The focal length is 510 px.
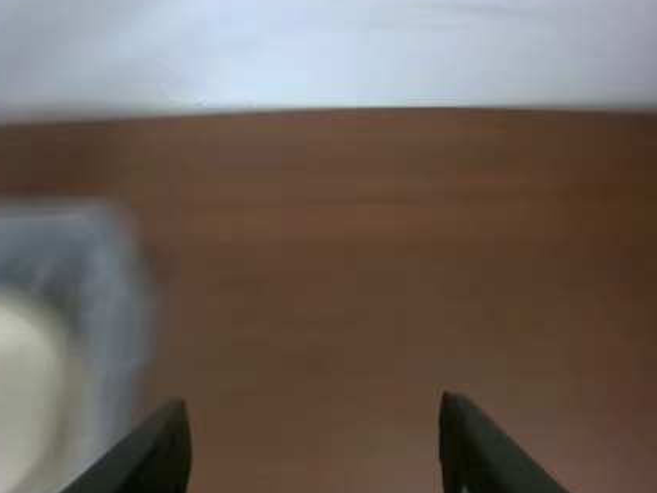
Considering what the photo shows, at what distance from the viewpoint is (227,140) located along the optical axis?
528 mm

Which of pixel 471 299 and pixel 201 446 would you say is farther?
pixel 471 299

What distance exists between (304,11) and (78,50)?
0.210 metres

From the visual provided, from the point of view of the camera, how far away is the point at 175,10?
409 millimetres

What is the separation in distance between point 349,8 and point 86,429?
1.353 feet

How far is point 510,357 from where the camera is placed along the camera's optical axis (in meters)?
0.451

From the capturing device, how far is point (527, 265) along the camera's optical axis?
0.482 m

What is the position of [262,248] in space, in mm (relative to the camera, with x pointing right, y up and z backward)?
(-64, -1, -486)

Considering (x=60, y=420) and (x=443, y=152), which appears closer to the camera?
(x=60, y=420)

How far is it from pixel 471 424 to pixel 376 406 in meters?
0.372

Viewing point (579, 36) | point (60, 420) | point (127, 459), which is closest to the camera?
point (127, 459)

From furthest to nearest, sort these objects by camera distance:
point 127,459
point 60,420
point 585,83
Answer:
point 585,83, point 60,420, point 127,459

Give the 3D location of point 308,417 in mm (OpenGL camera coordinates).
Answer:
(-17, -144, -432)

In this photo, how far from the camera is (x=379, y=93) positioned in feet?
1.707

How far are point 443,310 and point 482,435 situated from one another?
39.8 centimetres

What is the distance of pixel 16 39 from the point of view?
0.431 m

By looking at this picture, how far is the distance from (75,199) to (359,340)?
0.316 metres

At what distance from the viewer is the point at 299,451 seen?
42.2 centimetres

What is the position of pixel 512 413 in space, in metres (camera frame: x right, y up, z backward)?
(0.154, -0.140, -0.435)

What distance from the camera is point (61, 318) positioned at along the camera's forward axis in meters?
0.451

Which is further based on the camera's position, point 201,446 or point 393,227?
point 393,227

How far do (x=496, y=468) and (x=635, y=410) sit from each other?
0.450 m

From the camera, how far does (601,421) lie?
17.07 inches
